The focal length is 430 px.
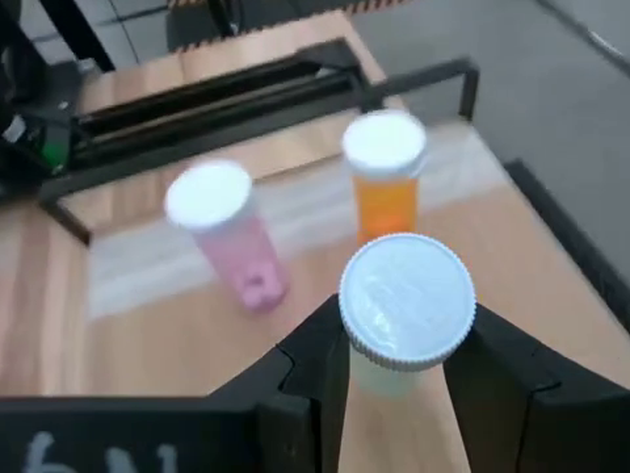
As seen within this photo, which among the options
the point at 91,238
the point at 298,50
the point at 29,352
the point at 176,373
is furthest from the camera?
the point at 298,50

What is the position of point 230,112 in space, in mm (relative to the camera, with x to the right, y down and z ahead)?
(-90, -133, 465)

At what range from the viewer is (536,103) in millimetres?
1545

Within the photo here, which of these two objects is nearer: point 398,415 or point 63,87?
point 398,415

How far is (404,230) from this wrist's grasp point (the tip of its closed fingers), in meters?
0.062

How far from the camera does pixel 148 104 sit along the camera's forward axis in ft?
1.594

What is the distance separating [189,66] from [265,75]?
12.2 centimetres

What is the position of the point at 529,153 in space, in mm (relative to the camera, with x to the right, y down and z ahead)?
(744, -289, 1406)

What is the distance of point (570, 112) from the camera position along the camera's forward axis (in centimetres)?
148.7

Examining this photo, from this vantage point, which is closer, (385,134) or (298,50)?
(385,134)

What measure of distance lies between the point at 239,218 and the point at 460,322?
7.4 centimetres

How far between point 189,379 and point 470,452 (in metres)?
0.111

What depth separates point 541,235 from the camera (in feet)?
0.552

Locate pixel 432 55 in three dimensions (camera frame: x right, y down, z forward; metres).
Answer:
(0.520, -0.798, 1.831)

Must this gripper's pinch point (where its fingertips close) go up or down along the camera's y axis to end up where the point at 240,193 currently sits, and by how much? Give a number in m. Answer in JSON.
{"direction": "up", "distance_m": 0.031}

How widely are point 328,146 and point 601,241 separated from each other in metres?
1.098

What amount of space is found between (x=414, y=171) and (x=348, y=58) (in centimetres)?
38.6

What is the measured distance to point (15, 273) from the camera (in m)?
0.403

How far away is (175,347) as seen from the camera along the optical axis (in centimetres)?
16.9

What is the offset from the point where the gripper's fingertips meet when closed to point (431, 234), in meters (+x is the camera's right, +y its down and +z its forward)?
(0.030, -0.020, 0.072)

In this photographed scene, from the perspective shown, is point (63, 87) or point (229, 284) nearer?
point (229, 284)

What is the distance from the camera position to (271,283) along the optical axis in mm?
168

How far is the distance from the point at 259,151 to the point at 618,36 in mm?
2029

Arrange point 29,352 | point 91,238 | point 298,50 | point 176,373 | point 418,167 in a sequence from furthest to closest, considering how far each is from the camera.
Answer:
point 298,50, point 29,352, point 91,238, point 176,373, point 418,167

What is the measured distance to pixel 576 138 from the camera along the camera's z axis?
1404 mm

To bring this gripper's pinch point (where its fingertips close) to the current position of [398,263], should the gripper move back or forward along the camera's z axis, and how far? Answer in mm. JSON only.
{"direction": "back", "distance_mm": 20}

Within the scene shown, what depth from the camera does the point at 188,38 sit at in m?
2.150
